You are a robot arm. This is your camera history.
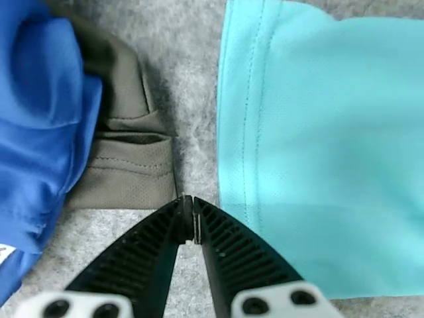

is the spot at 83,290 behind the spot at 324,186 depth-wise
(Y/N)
N
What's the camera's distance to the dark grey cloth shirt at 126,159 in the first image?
5.7 inches
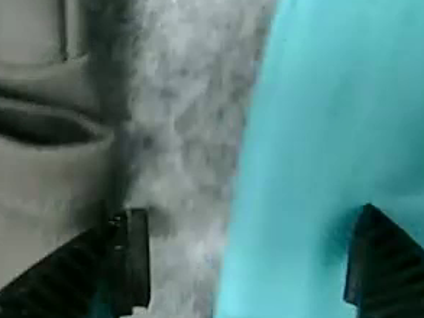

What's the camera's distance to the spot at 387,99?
4.3 inches
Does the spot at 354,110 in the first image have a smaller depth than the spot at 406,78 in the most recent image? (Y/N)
N
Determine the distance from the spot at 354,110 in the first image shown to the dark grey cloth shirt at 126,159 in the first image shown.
4.3 inches
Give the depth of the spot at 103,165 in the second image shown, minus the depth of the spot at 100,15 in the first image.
-0.8 inches
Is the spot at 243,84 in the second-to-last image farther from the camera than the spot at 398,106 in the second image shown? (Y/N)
Y
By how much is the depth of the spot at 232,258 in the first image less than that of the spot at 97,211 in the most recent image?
0.9 inches
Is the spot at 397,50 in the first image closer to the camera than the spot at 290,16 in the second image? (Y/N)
N
